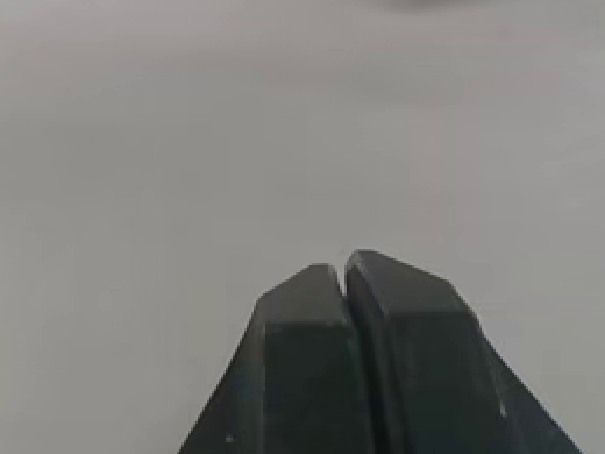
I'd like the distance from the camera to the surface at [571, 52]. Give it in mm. Approximately 194 millimetres
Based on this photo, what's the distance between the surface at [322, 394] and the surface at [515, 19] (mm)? Approximately 149 millimetres
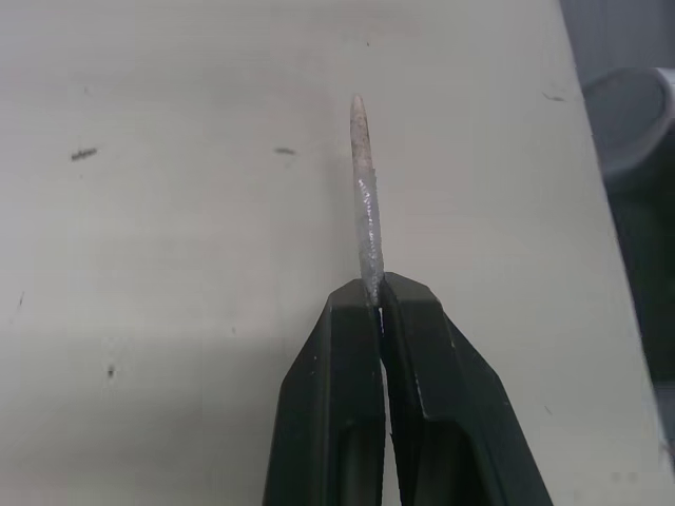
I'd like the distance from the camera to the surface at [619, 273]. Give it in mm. Approximately 119 millimetres
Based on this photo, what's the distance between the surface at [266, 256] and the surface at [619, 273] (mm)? Approximately 101 millimetres
